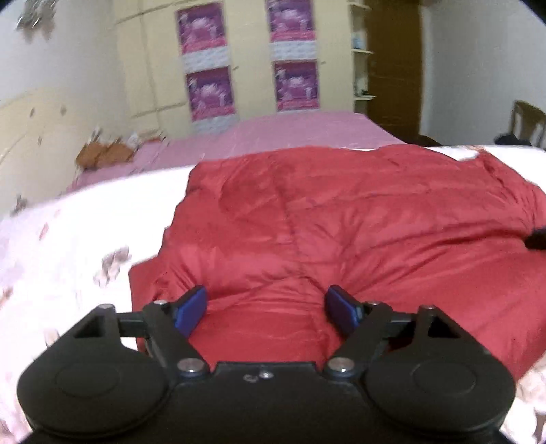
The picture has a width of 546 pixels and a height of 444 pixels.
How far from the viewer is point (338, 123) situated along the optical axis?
139.5 cm

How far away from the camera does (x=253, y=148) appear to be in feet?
3.822

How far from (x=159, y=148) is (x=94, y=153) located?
0.435 meters

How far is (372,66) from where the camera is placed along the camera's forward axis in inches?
81.37

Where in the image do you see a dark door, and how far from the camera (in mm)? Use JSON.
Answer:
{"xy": [396, 68], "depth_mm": 2073}

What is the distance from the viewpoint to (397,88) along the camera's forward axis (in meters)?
2.218

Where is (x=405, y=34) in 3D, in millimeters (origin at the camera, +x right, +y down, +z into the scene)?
(1481, -2115, 1810)

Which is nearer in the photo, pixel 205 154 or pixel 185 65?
pixel 205 154

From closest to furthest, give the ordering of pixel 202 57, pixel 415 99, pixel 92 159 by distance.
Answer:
pixel 92 159
pixel 202 57
pixel 415 99

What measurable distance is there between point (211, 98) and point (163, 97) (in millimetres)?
402

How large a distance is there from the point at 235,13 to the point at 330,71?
919mm

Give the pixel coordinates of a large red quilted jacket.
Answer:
(341, 239)

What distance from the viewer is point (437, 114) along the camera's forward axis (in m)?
2.223

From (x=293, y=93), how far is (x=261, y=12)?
2.474 ft

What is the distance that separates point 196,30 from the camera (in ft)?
4.734

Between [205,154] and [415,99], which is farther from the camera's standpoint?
[415,99]

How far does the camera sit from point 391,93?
225.2 cm

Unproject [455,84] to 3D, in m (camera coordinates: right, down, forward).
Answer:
(1.942, -1.526, 1.770)

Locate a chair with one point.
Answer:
(527, 120)

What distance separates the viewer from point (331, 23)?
1.494m

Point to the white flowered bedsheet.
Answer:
(85, 239)
